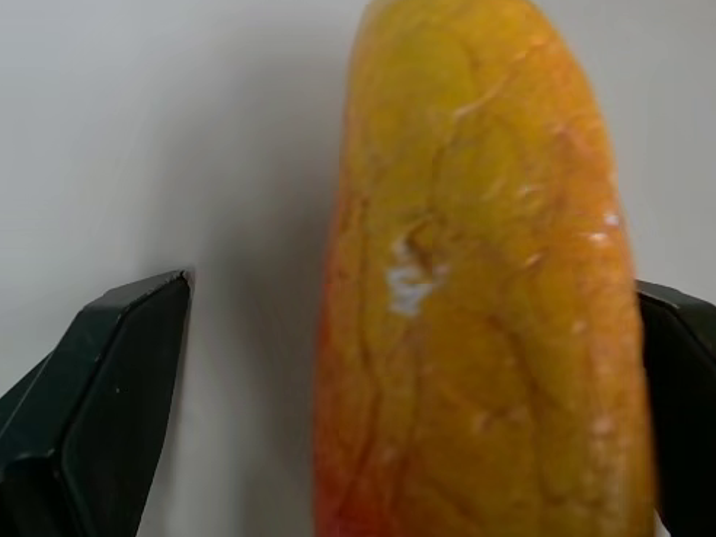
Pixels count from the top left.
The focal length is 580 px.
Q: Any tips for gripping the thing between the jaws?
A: Close slowly with light force so the wrinkled skin doesn't get crushed or torn.
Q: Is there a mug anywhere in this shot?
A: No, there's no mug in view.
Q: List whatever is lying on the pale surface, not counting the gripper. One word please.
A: Fruit
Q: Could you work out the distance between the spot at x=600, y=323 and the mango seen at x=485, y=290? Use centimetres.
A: 1.4cm
